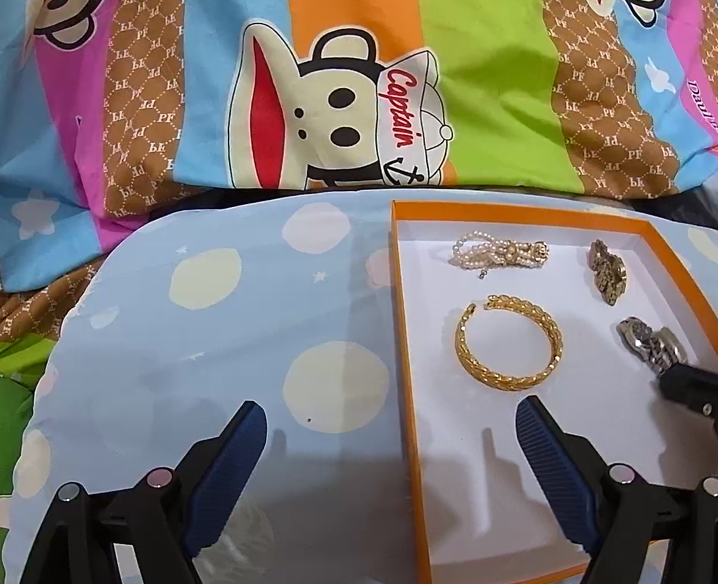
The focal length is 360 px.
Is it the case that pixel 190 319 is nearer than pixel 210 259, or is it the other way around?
pixel 190 319

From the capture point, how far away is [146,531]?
0.052m

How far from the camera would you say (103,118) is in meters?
0.299

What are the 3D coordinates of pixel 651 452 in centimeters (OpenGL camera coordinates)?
(14.9, -8.3, -12.6)

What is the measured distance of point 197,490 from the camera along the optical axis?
0.226 feet

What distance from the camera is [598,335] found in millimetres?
179

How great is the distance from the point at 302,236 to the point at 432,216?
87 millimetres

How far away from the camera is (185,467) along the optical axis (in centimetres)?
7.7

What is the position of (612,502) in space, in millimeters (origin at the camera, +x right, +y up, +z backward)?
(56, -48, -56)

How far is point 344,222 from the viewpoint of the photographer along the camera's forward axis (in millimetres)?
248

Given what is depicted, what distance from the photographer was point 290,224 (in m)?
0.250

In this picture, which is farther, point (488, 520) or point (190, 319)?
point (190, 319)

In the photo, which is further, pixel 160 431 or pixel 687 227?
pixel 687 227

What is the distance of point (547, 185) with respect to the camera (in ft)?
1.065

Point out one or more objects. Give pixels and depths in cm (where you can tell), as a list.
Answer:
- silver watch (650, 341): 16.3 cm
- cushion (201, 343): 18.5 cm
- gold bangle (509, 341)
- bright cartoon-print quilt (330, 67): 27.7 cm
- orange-rimmed white box (405, 331)
- pearl bracelet (497, 255)

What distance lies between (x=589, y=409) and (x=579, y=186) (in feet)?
0.910

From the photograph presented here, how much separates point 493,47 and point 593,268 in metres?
0.243

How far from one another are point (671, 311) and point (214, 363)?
11.81 inches
